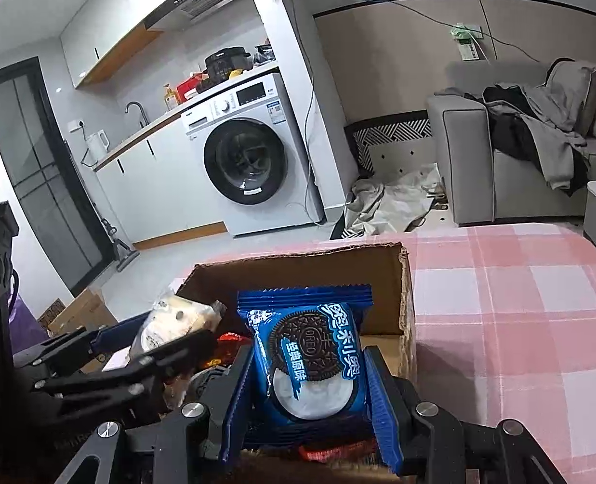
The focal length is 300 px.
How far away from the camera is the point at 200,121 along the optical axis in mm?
2176

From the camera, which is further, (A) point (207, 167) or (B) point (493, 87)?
(A) point (207, 167)

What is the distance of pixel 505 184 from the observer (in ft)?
3.816

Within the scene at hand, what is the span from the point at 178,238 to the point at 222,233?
459mm

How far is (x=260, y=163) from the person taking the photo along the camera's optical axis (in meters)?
2.332

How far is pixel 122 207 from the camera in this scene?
265.9cm

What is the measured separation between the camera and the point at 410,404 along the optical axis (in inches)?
2.94

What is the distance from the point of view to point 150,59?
2.409 m

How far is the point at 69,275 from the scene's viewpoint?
7.110 ft

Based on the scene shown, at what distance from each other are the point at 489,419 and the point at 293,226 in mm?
2382

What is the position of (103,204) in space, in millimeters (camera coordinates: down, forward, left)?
(-450, 2539, 1981)

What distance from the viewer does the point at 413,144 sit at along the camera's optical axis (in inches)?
90.71

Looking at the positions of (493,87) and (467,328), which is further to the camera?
(493,87)

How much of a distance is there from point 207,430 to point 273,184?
2264 mm

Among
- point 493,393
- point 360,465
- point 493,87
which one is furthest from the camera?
point 493,87

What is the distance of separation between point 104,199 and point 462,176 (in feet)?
10.013

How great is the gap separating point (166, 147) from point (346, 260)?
248.2 centimetres

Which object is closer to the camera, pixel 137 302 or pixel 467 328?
pixel 467 328

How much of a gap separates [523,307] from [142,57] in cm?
356.9

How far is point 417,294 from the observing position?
0.351 metres

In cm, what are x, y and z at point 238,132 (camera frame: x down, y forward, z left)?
(-85.5, 215.4, 46.1)

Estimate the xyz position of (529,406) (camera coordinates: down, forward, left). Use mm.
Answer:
(137, 170, -206)

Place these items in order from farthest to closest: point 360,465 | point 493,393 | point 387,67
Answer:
point 387,67, point 493,393, point 360,465
